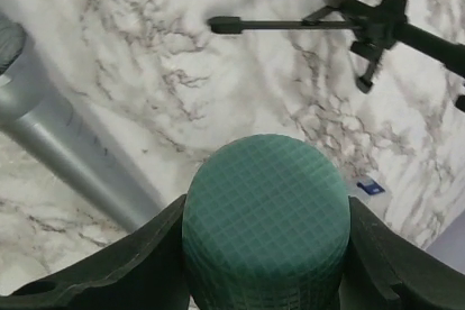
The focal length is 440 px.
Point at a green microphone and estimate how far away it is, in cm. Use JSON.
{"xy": [266, 215], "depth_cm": 11.0}
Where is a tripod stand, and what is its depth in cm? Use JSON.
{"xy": [381, 26], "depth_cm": 30.8}
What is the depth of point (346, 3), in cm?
33.7
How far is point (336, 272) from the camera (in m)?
0.113
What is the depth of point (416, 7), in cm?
43.7
